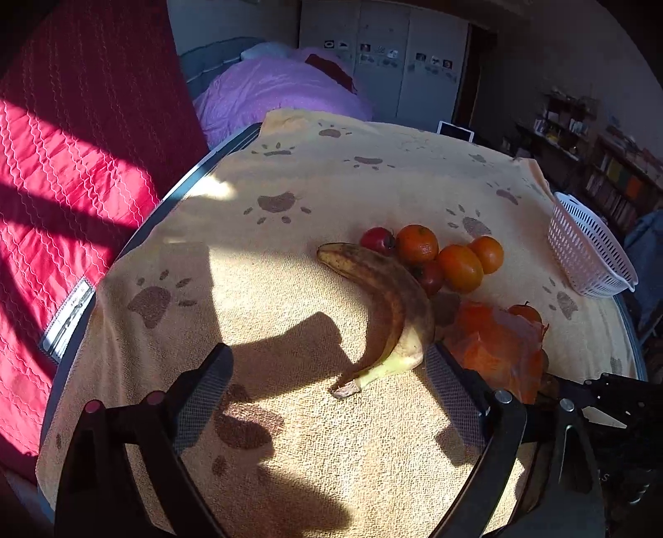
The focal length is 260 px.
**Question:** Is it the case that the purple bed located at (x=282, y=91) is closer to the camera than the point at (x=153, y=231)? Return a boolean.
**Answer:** false

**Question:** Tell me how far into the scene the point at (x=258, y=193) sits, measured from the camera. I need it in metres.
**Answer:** That's 0.286 m.

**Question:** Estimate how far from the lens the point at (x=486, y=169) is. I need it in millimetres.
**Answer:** That's 409 mm.

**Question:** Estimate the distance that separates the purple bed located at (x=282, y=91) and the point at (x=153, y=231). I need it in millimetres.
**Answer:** Around 1000 mm.

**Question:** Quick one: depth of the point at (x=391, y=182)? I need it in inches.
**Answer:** About 12.2 in.

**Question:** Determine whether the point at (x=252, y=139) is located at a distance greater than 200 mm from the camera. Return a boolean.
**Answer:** true

